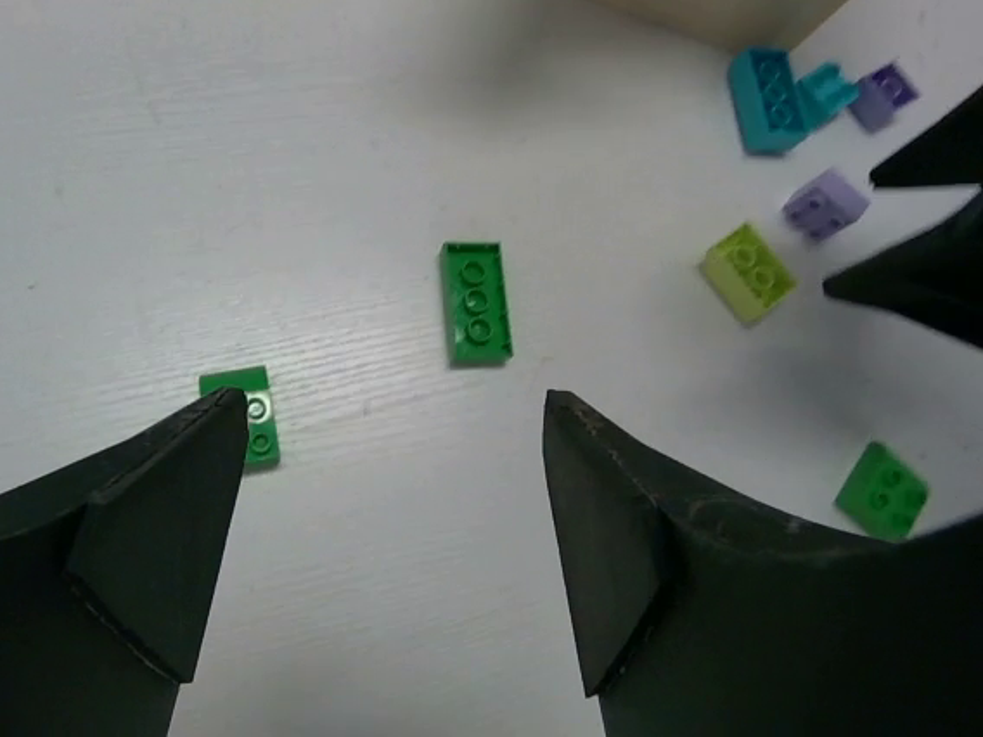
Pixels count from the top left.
(1) If the dark green square plastic brick at (885, 495) were pushed directly toward the centre of the photo, which way would it move in the image, left or right?
Solution: left
(2) Should someone push the small lime brick at (743, 269) leftward, as the camera sees it, to bring it within the gripper's reach?
Solution: yes
(3) To get closer to the small teal brick at (762, 78), which way should the gripper slide sideways in the camera's view, left or right?
Solution: right
